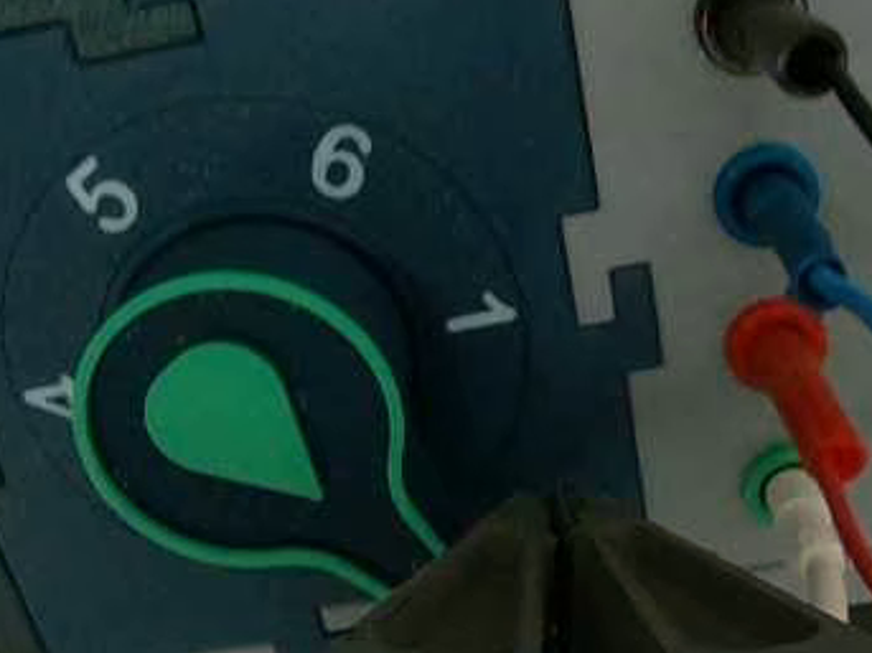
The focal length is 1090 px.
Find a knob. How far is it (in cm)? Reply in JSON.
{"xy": [224, 420], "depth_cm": 13.2}
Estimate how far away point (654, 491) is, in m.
0.162
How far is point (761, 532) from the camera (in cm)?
16.5
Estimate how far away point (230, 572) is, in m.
0.166
